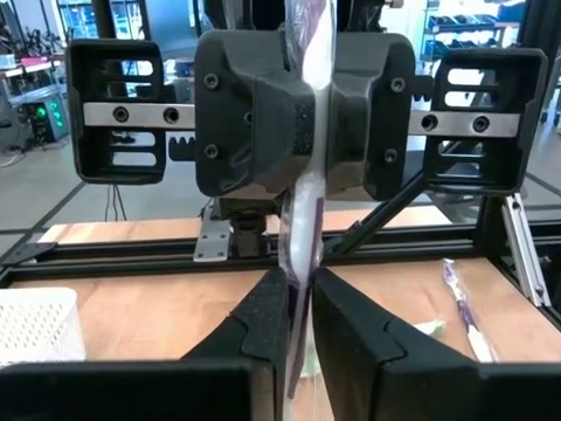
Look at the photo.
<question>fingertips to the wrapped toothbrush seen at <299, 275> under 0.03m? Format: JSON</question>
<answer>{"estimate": true}</answer>
